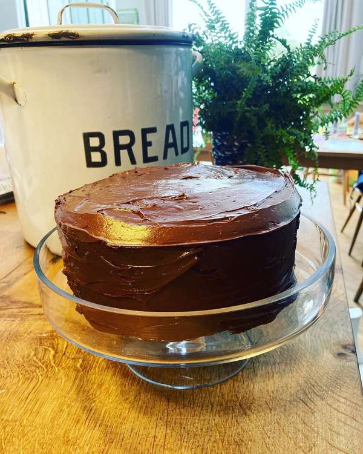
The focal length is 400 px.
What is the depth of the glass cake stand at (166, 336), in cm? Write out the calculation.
Edges: (41, 304), (333, 285)
True size ≈ 28.8 cm
Apparent size = √((333 - 41)² + (304 - 285)²) = 293 px
Depth = focal length × true size / apparent size = 400 × 28.8 / 293 = 39.3 cm
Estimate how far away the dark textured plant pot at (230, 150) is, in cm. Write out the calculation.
Edges: (211, 147), (248, 147)
True size ≈ 8.1 cm
Apparent size = 248 - 211 = 37 px
Depth = focal length × true size / apparent size = 400 × 8.1 / 37 = 87.6 cm
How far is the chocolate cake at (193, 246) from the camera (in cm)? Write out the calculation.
Edges: (56, 227), (298, 227)
True size ≈ 23.0 cm
Apparent size = 298 - 56 = 242 px
Depth = focal length × true size / apparent size = 400 × 23.0 / 242 = 38.0 cm
